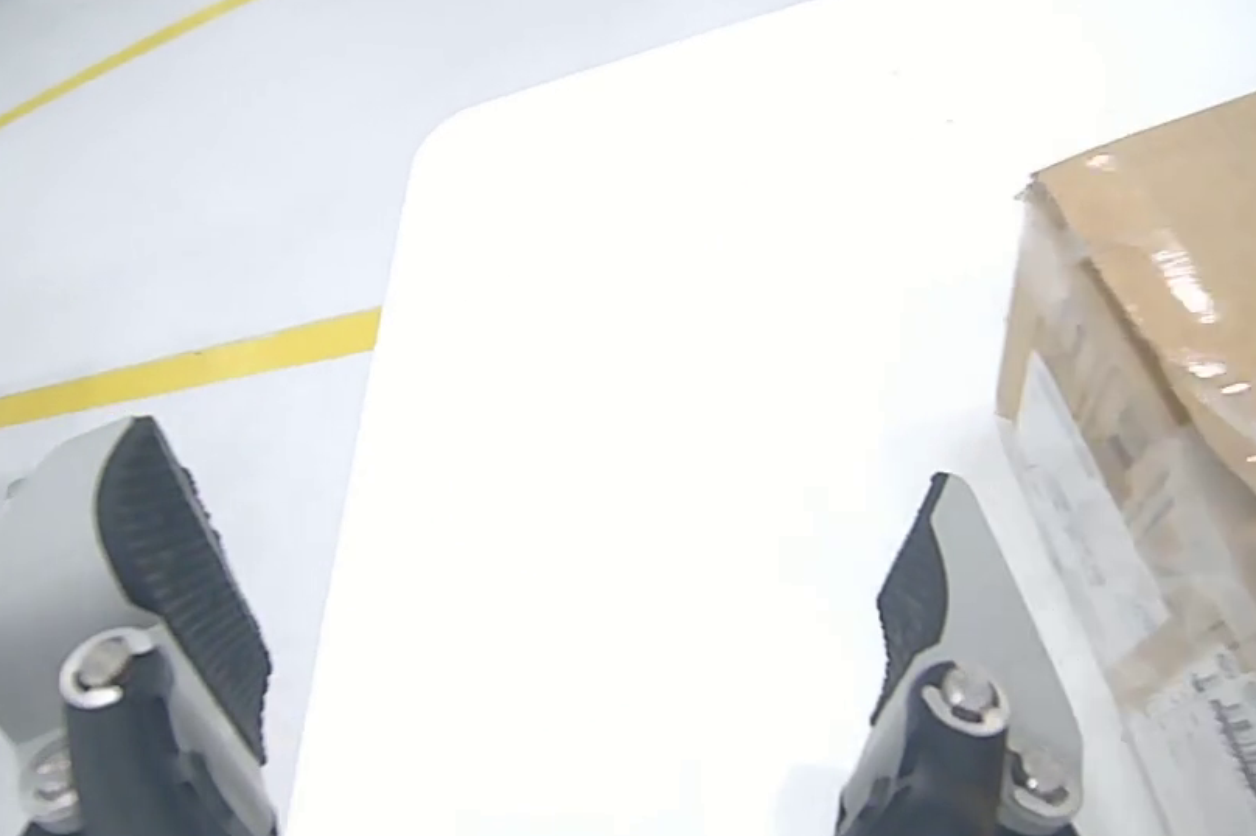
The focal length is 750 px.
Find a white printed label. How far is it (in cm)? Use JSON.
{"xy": [1121, 605], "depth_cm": 24.8}
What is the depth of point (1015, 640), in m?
0.093
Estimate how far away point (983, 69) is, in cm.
42.8
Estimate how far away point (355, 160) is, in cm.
166.5
